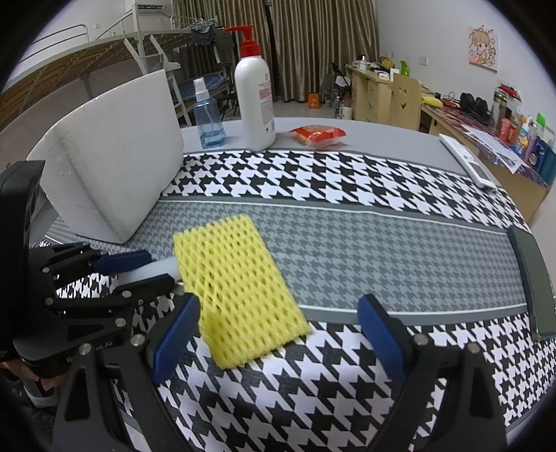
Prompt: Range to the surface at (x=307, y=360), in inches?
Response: around 4.8 inches

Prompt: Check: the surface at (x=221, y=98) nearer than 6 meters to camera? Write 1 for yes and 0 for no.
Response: 1

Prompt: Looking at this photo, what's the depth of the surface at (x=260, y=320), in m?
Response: around 0.130 meters

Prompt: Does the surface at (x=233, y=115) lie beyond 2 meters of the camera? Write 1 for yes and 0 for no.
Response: 1

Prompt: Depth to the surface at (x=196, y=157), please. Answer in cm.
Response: around 32.2 centimeters

